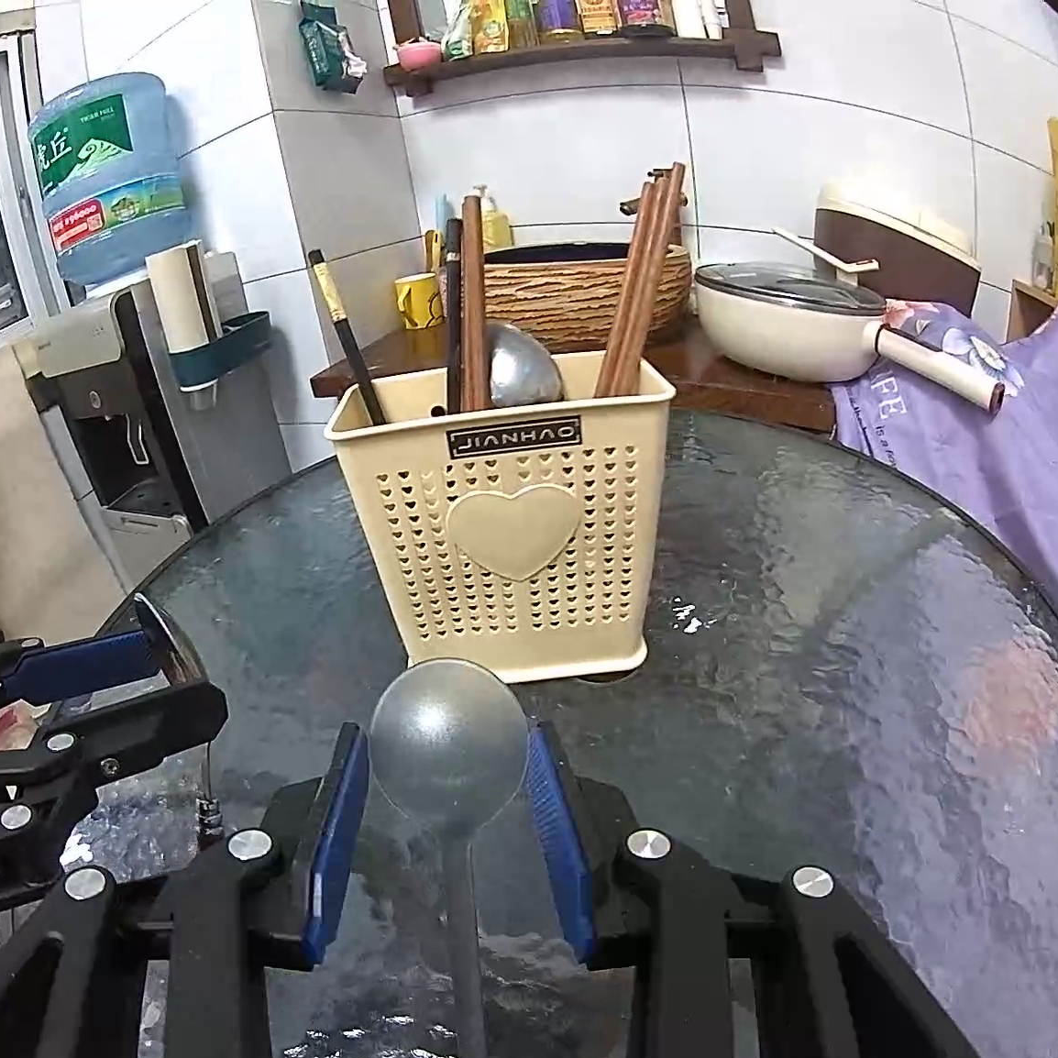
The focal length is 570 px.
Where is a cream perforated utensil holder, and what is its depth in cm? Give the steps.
Pixel: (508, 539)
Edge pixels: (367, 539), (659, 504)
Size in the image = sqrt((659 - 367)^2 + (539 - 504)^2) = 294 px
Real size: about 13.1 cm
Depth = focal length * real size / size in the image = 570 * 13.1 / 294 = 25.4 cm
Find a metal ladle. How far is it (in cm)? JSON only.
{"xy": [521, 365], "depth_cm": 25.3}
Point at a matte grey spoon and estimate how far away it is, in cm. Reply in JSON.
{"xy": [449, 735], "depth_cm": 12.8}
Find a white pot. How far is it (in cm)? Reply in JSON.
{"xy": [784, 329], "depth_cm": 53.9}
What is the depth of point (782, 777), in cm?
22.7
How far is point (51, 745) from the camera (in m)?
0.102
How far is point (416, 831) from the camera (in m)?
0.246
